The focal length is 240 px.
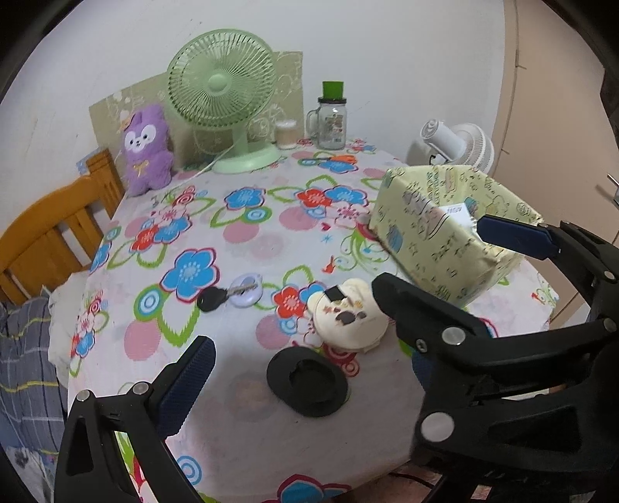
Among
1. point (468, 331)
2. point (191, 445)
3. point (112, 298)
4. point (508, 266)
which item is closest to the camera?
point (468, 331)

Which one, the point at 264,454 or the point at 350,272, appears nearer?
the point at 264,454

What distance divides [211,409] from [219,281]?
0.485 ft

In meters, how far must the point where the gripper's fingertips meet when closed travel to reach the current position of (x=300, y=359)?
0.07

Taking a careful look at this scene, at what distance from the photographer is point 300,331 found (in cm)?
22.3

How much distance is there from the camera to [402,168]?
249 mm

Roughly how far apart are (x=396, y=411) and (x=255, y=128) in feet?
2.27

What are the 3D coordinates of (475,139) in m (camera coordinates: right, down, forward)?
(0.567, -0.455, 0.588)

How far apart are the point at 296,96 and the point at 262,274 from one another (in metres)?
0.56

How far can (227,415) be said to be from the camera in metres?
0.17

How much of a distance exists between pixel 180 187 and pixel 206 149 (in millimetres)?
177

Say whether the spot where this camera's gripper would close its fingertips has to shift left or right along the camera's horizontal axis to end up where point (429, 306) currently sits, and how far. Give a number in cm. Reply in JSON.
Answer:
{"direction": "right", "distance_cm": 4.0}

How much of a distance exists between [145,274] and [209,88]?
1.073ft

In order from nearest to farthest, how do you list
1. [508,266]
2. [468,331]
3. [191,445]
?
[468,331] < [191,445] < [508,266]

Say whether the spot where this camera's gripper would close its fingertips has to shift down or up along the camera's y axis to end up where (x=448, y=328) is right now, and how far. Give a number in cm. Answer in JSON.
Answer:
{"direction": "up", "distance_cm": 1.8}

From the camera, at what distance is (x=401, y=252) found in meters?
0.26

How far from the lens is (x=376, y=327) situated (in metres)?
0.21

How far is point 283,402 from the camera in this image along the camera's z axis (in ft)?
0.58

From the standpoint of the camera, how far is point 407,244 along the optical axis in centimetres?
24.9

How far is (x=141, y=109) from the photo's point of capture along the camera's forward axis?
14.69 inches

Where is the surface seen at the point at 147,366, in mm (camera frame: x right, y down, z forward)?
(-170, 100, 189)

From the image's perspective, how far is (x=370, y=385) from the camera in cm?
18.5

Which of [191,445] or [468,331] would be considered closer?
[468,331]

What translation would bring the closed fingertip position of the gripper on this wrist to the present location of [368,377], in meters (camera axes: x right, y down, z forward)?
(0.050, 0.059, 0.059)

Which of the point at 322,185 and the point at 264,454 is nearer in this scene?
the point at 264,454

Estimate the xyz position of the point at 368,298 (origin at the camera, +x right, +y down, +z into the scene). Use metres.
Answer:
(0.057, 0.029, 0.237)

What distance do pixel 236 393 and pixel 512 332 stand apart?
308mm
